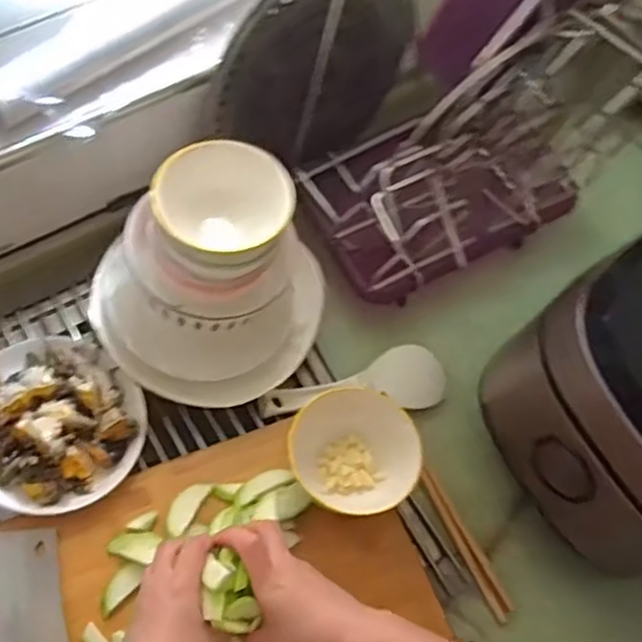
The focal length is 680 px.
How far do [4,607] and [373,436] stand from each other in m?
0.365

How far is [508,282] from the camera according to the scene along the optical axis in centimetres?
81.9

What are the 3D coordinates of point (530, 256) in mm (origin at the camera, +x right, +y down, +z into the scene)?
(218, -59, 834)

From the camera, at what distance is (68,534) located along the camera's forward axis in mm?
565

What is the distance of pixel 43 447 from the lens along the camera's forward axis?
0.553 m

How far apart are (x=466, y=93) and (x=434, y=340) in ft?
1.093

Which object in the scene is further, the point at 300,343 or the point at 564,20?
the point at 300,343

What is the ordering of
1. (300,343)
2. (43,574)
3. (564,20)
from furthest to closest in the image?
(300,343), (43,574), (564,20)

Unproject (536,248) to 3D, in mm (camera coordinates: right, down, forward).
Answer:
(225, -67, 839)

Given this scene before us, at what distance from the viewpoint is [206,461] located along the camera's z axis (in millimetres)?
639

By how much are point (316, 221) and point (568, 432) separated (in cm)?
32.6

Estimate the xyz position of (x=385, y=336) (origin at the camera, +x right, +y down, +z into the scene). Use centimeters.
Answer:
(6.4, 2.2, 76.4)

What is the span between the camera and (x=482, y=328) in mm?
792

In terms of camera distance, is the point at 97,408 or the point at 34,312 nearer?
the point at 97,408

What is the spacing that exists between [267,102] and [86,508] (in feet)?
1.418

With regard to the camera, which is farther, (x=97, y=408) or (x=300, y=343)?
(x=300, y=343)

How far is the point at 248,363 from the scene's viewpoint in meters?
0.658

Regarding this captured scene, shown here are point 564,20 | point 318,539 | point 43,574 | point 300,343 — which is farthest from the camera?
point 300,343

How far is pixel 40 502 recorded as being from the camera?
1.821 ft

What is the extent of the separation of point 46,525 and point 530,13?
1.675ft

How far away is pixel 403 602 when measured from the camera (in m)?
0.605

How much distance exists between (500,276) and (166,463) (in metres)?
0.422

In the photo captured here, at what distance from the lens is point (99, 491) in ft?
1.927
